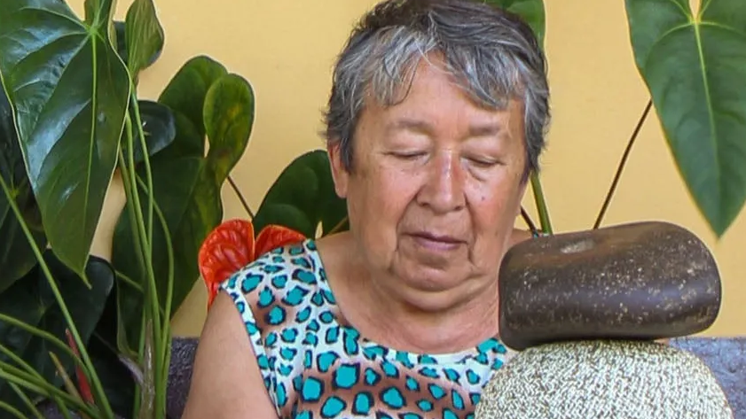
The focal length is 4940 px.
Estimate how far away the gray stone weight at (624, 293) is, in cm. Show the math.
Edges: (499, 291), (720, 276)
Real size ≈ 12.7 cm
Size in pixels = √((720 − 499)² + (291 − 276)²) = 222 px
Depth = focal length × real size / size in pixels = 4940 × 12.7 / 222 = 282.6 cm
